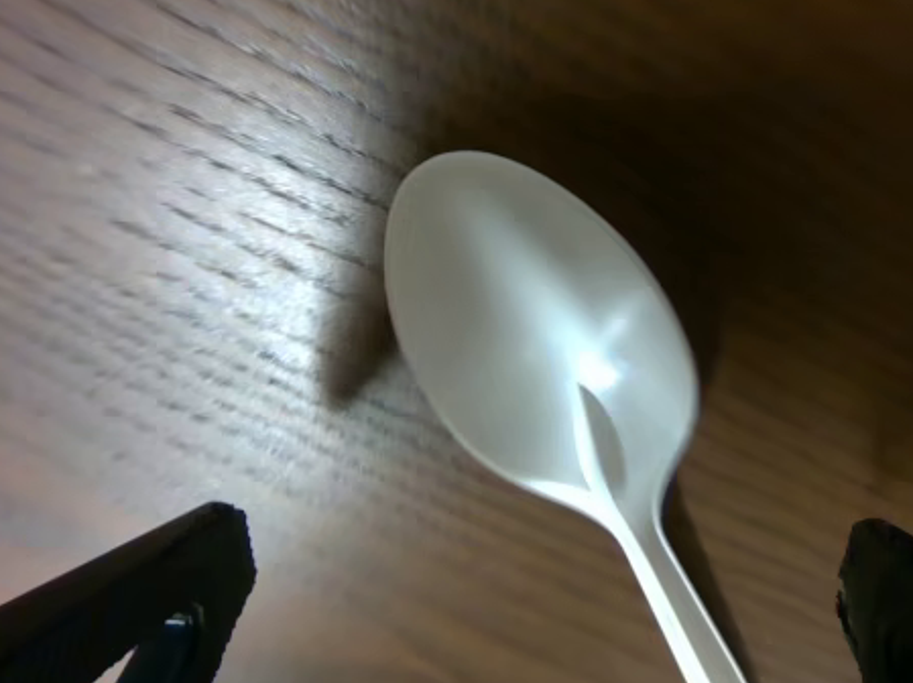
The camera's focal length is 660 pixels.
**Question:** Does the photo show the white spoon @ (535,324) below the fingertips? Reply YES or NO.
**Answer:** NO.

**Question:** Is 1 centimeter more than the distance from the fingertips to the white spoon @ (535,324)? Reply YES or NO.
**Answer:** NO.

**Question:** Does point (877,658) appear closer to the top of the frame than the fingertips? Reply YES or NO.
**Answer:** NO.

